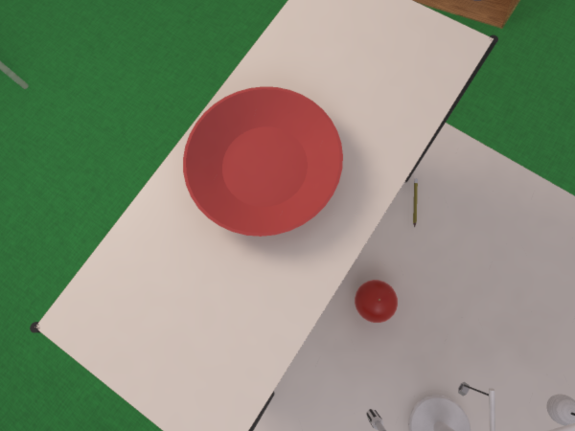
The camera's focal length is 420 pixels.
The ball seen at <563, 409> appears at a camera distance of 60 centimetres.
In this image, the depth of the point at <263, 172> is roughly 41 centimetres.
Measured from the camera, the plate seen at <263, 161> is 42 centimetres away.
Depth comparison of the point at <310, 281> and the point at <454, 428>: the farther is the point at <454, 428>.
